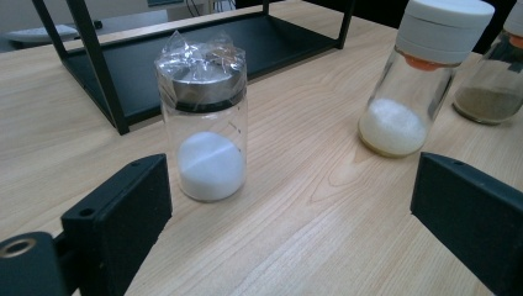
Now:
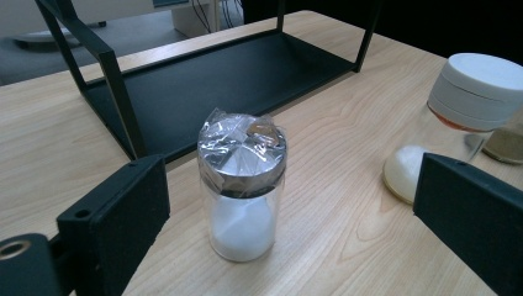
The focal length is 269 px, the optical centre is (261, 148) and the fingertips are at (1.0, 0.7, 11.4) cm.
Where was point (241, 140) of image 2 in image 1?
[199, 58]
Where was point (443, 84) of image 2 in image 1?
[407, 21]
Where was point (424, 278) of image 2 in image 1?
[394, 217]
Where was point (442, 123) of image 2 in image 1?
[410, 66]
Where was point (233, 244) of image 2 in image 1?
[200, 181]
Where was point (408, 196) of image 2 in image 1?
[383, 146]
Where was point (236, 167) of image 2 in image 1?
[190, 77]
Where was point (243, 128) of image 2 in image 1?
[203, 51]
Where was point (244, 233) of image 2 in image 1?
[211, 170]
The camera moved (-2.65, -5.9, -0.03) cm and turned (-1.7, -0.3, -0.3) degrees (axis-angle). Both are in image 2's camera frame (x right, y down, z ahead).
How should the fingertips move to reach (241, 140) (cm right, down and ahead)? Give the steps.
Same point in image 1: (199, 58)
Lens distortion: small
With the camera's turn undone = (199, 58) rotated by (1.7, 0.3, 0.3) degrees = (200, 49)
Parallax in y = 49 − 140 = -91 px
Pixels from centre = 49 − 148 = -99 px
Depth = (focal length × move down − pixels from centre × move ahead) / parallax = (269 × (-5.9) − (-99) × (-0.03)) / (-91) = (-1587.1 − 2.97) / (-91) = -1590.07 / (-91) = 17.5 cm
Right of the camera = (x − centre x) × depth / focal length = (241 − 261) × 17.5 / 269 = -1.3 cm
Down from the camera = (y − centre y) × depth / focal length = (140 − 148) × 17.5 / 269 = -0.5 cm
From the fingertips = (right, down, depth) − fingertips = (-1.3, -0.5, 17.5) − (1.0, 0.7, 11.4) = (-2.3, -1.2, 6.1) cm
Between the fingers? no
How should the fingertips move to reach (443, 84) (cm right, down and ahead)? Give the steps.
Same point in image 1: (407, 21)
Lens distortion: small
With the camera's turn undone = (407, 21) rotated by (1.7, 0.3, 0.3) degrees = (412, 12)
Parallax in y = 12 − 84 = -72 px
Pixels from centre = 12 − 148 = -136 px
Depth = (focal length × move down − pixels from centre × move ahead) / parallax = (269 × (-5.9) − (-136) × (-0.03)) / (-72) = (-1587.1 − 4.08) / (-72) = -1591.18 / (-72) = 22.1 cm
Right of the camera ≈ 15.1 cm
Down from the camera ≈ -5.3 cm
From the fingertips = (right, down, depth) − fingertips = (15.1, -5.3, 22.1) − (1.0, 0.7, 11.4) = (14.1, -6.0, 10.7) cm
Between the fingers? no
